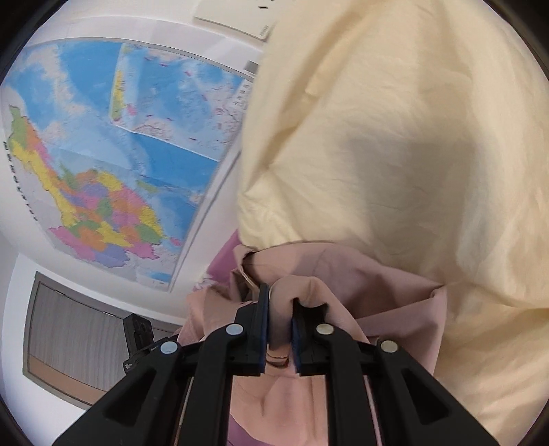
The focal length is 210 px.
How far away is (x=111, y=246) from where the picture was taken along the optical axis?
51.0 cm

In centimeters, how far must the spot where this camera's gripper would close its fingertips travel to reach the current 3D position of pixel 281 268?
7.0

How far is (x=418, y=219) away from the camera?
108 mm

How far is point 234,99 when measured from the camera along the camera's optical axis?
21.5 cm

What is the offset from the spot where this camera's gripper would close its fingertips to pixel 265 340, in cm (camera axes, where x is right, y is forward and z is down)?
(-0.5, -5.0, 0.6)

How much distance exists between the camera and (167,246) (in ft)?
1.659

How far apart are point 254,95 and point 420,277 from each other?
188 millimetres

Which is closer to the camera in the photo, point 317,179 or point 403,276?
point 403,276

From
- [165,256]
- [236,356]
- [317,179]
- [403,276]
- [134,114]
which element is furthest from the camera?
[165,256]

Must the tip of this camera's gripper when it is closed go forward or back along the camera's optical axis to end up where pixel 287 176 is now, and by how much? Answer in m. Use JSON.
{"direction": "forward", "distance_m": 0.039}

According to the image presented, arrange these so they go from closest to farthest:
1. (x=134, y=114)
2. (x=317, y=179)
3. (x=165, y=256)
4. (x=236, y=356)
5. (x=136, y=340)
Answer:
(x=236, y=356)
(x=317, y=179)
(x=134, y=114)
(x=136, y=340)
(x=165, y=256)

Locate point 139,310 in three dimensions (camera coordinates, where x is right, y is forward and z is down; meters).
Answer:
(-0.937, 1.191, 0.522)

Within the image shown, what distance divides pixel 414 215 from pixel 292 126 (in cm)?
11.3

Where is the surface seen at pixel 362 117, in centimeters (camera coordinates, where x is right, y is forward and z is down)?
(5.5, 10.9, -7.4)

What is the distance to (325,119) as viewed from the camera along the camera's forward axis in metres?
0.126

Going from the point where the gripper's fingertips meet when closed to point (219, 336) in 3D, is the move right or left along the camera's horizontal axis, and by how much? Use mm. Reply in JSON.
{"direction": "left", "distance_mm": 23}

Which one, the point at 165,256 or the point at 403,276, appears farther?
the point at 165,256

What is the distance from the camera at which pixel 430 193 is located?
96mm

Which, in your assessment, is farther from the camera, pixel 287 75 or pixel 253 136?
pixel 253 136

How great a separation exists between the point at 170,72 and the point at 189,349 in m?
0.270

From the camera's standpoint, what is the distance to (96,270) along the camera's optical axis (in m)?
0.710

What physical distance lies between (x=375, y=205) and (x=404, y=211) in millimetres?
21

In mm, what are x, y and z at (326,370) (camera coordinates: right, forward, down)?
(20, 67, 51)

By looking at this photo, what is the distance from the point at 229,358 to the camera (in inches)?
2.68

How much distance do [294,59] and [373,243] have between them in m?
0.152

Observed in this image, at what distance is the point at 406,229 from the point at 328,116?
0.091m

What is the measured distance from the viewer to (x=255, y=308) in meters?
0.098
